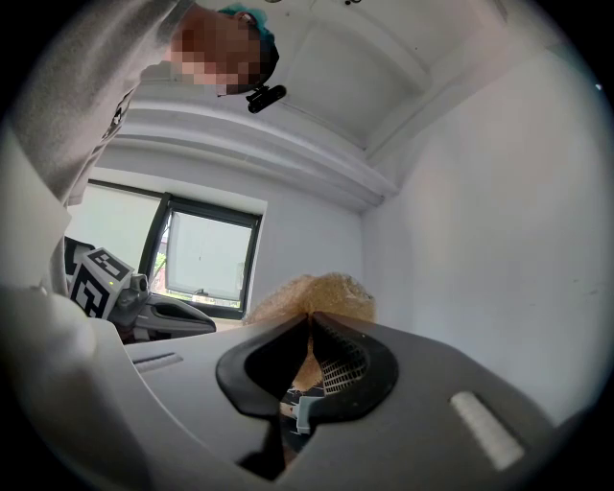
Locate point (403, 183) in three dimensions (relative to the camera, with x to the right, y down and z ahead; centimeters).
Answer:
(80.8, -49.8, 106.4)

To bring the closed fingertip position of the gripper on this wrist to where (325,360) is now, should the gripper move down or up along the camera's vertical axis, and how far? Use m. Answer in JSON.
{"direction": "down", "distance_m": 0.031}

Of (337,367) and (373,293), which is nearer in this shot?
(337,367)

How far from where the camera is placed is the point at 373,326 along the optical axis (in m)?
0.077

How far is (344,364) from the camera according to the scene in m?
0.066

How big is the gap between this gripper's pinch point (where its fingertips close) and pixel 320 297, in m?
0.020

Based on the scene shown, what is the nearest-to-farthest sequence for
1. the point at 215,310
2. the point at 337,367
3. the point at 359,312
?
the point at 337,367 < the point at 359,312 < the point at 215,310

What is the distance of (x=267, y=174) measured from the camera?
1.071 metres

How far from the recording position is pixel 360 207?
140.0cm

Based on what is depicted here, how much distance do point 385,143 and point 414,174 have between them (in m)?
0.657

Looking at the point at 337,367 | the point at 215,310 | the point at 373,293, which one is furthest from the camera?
the point at 373,293

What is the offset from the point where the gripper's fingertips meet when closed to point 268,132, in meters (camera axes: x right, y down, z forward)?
(-0.234, -0.703, 0.623)

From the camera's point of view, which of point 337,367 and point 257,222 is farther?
point 257,222

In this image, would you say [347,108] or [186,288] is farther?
[347,108]

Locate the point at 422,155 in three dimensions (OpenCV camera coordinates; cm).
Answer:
(91.7, -69.5, 89.0)

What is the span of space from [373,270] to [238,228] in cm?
133.4

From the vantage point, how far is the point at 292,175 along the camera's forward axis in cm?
106.1

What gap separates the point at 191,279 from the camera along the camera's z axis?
1.132 meters

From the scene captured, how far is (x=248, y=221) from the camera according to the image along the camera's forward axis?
1.278 meters

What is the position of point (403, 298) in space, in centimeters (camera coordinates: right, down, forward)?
(69.9, 41.9, 92.2)

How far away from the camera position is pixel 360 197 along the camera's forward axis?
1217 millimetres

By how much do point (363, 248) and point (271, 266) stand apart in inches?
36.02

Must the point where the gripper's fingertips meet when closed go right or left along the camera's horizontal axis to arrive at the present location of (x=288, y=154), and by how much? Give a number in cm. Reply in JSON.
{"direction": "left", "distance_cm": 13.2}

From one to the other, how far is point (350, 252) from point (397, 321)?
71.5cm

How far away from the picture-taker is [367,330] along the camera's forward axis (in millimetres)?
73

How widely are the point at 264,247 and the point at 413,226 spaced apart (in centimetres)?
112.1

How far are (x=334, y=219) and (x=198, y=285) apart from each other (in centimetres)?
144.2
